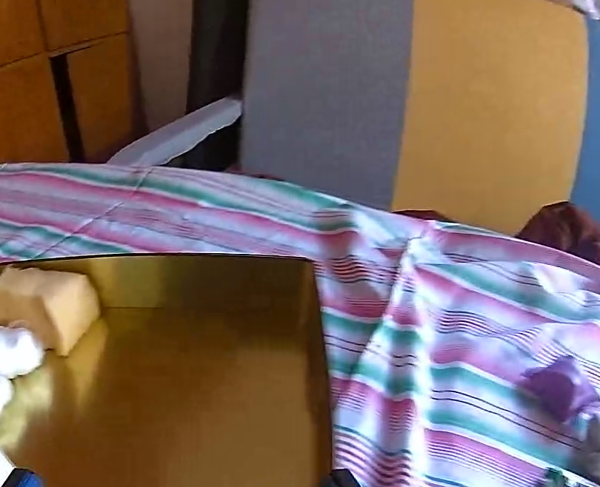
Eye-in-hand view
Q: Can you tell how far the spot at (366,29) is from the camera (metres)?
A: 0.910 m
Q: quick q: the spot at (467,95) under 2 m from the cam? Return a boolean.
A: True
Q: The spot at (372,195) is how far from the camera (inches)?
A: 39.5 in
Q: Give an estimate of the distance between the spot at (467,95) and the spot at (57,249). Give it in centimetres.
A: 81.1 cm
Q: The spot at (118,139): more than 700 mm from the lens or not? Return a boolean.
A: True
